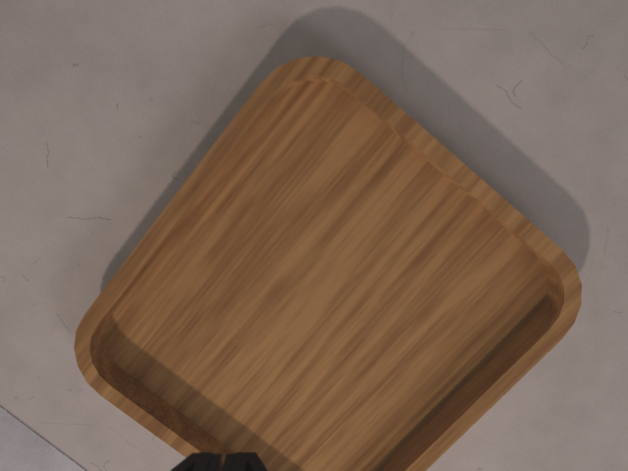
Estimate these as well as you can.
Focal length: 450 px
The distance from pixel <535, 244> to the tray at <327, 289> is 9.1 cm.
The tray at <327, 289> is at a depth of 21.1 cm.
Measured from the camera, pixel <535, 244> is 18.9 cm away.
From the lens, pixel <51, 359> is about 22.7 cm away.
The distance from the camera to pixel <573, 166> comes out to 19.9 cm.
